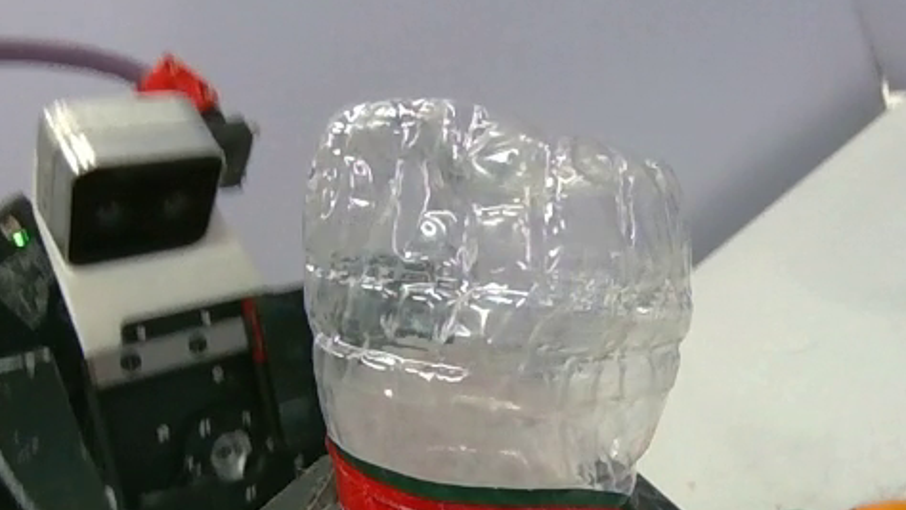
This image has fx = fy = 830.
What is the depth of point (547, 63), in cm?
72.7
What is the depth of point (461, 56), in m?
0.697
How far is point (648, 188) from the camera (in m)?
0.102
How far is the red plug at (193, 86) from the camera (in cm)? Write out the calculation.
Actual size ≈ 2.0 cm
Opposite edges: (147, 70), (219, 96)
Apparent size = √((219 - 147)² + (96 - 70)²) = 77 px
Depth = focal length × actual size / apparent size = 830 × 2.0 / 77 = 21.6 cm
